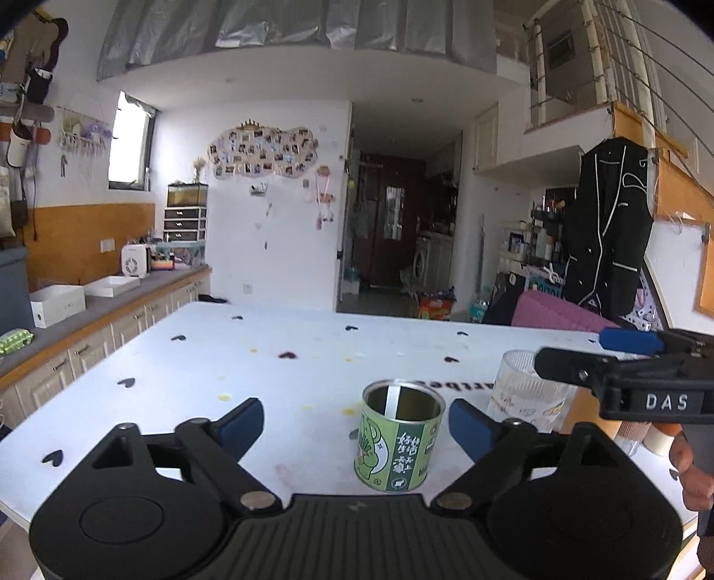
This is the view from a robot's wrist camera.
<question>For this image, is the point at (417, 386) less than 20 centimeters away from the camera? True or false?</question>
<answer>false</answer>
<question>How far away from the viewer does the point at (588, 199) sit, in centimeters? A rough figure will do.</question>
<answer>99 centimeters</answer>
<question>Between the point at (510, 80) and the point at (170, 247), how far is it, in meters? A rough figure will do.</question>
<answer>2.59 meters</answer>
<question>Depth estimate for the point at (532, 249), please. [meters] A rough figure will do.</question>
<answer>1.66 meters</answer>
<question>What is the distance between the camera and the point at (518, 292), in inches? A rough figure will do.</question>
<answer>72 inches</answer>
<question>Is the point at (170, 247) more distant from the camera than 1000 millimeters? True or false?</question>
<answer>true</answer>
